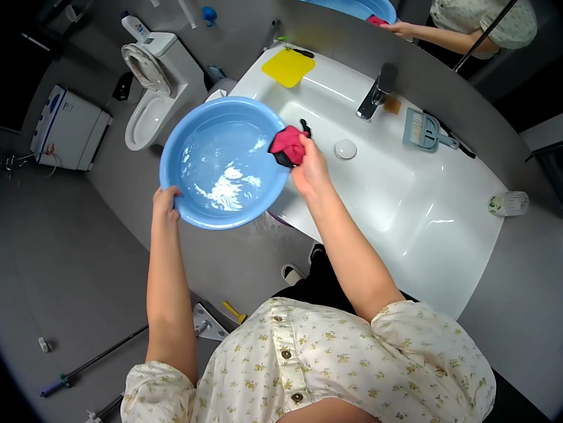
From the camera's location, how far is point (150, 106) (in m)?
1.157

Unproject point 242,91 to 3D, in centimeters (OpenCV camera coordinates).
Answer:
(-12.7, -37.2, 59.7)

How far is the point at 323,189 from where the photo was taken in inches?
14.59

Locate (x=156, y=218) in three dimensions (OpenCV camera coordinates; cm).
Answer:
(-26.7, 1.4, 40.6)

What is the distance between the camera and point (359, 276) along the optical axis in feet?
1.055

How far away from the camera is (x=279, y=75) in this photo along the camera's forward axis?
0.573 m

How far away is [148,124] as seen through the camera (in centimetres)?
117.0

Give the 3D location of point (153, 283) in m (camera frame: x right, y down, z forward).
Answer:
(-0.242, 0.131, 0.337)

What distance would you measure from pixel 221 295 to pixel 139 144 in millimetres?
1204

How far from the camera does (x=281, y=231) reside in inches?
54.85

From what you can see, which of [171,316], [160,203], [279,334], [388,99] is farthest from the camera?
[388,99]

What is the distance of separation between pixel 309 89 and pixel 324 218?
0.454 metres

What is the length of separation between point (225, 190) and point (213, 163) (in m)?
0.083

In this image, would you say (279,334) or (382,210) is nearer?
(279,334)

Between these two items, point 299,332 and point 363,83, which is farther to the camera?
point 363,83

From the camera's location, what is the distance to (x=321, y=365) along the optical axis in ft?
0.646

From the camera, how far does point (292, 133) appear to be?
40.4 cm

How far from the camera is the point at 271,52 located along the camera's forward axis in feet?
1.883

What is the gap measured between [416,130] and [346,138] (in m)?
0.238

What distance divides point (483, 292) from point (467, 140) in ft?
1.651

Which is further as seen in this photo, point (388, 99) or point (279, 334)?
point (388, 99)

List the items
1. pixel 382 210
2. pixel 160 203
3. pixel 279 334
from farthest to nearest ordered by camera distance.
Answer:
pixel 382 210 > pixel 160 203 > pixel 279 334

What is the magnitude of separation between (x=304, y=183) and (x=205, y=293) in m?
1.440
